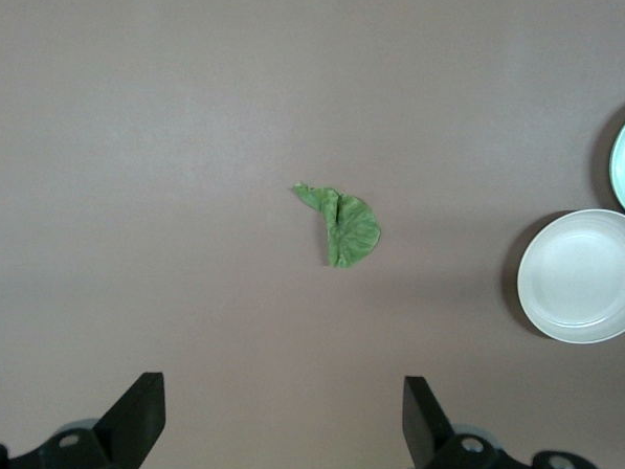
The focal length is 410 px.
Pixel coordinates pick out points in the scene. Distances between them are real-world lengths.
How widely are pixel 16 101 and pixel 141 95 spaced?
0.193 meters

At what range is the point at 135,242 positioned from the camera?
2.049 feet

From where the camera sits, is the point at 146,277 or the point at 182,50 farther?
the point at 146,277

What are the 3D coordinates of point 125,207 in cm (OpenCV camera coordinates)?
(-28.7, -4.1, 61.8)

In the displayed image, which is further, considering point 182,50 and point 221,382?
point 221,382

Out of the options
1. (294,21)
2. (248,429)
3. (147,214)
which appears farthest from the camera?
(248,429)

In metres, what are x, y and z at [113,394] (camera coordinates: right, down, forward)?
(-0.330, 0.265, 0.661)

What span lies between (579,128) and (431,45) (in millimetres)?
240

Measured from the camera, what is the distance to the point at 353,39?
0.571 meters

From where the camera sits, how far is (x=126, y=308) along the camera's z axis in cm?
64.0

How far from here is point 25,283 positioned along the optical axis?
2.104 ft

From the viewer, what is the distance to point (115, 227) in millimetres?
623

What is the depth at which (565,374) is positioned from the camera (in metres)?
0.623

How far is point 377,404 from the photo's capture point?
0.644 m

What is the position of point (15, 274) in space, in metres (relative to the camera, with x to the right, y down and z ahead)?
(-0.477, 0.065, 0.640)

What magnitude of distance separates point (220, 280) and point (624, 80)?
643 millimetres

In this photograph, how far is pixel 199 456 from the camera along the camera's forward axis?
0.669m

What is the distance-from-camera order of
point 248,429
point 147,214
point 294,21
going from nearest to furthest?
point 294,21, point 147,214, point 248,429

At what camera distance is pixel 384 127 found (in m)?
0.586

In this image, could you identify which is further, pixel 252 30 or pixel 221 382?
pixel 221 382

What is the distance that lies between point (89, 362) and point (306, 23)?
625 millimetres

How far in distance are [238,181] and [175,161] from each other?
0.323 feet

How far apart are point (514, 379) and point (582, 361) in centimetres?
10.6
